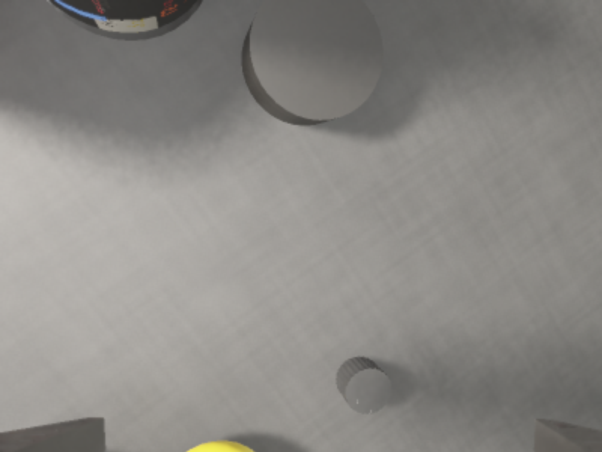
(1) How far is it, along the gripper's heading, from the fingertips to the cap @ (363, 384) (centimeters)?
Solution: Approx. 12.3 centimeters.
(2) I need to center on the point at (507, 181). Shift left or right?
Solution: Confirmed: right.
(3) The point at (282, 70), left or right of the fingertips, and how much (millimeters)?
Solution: Just about 19 millimeters left.
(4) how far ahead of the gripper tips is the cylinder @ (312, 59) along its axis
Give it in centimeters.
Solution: Something like 9.9 centimeters.
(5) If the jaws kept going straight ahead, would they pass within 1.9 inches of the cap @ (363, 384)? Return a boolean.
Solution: True
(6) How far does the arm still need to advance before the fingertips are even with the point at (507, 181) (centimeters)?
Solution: 15.7 centimeters more.
